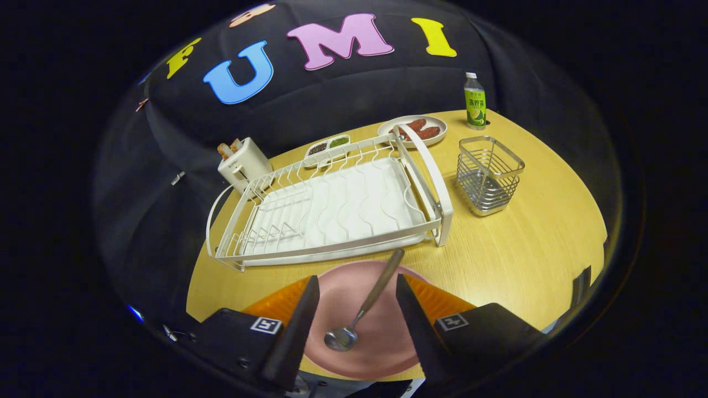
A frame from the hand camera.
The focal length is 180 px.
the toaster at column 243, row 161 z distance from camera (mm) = 429
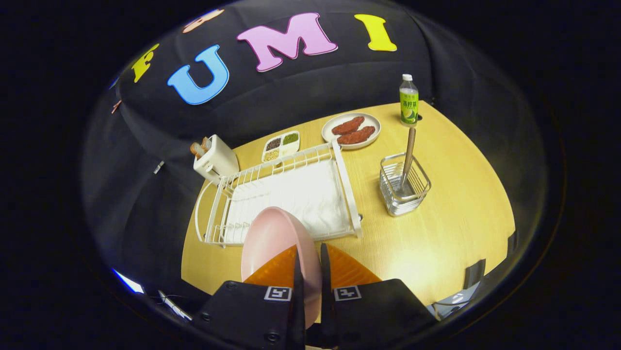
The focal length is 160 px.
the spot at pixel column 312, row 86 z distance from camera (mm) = 581
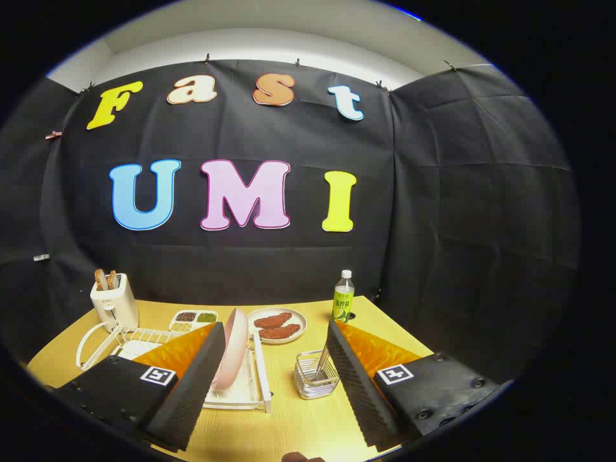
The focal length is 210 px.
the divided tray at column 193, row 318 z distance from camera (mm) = 563
